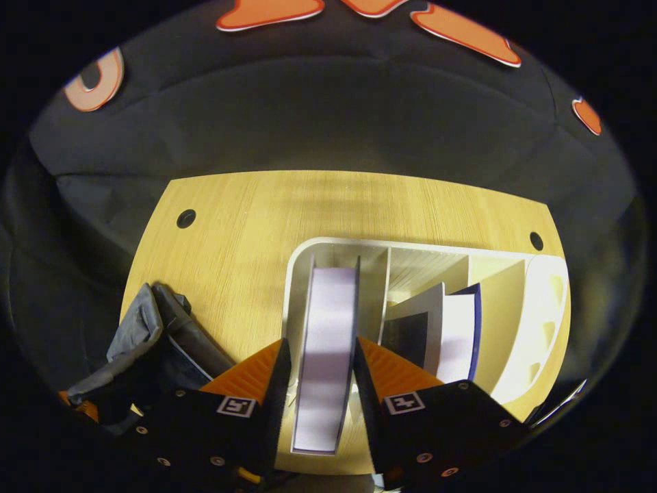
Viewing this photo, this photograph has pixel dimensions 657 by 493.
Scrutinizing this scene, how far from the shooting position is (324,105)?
25.9 cm

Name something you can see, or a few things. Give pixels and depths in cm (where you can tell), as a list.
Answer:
- thick book [323, 349]: 12.4 cm
- bookshelf [541, 322]

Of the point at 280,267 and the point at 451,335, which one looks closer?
the point at 451,335

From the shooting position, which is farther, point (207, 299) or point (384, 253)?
point (207, 299)

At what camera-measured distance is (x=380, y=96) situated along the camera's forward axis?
227 millimetres

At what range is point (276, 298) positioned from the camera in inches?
13.25

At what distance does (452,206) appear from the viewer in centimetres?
40.8

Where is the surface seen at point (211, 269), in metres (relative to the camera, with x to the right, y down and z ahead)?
(-0.217, 0.047, 0.362)

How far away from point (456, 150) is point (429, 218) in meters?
0.163

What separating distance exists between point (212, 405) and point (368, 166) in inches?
18.02

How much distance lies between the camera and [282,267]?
361 millimetres

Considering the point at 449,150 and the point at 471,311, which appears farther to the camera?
the point at 449,150

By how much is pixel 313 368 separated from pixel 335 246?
111 mm

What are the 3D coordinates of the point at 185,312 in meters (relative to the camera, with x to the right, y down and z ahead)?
(-0.253, 0.133, 0.313)

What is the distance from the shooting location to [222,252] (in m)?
0.377

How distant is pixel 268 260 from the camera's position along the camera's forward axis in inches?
14.46

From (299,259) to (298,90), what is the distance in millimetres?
263

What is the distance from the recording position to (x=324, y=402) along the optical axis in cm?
10.2
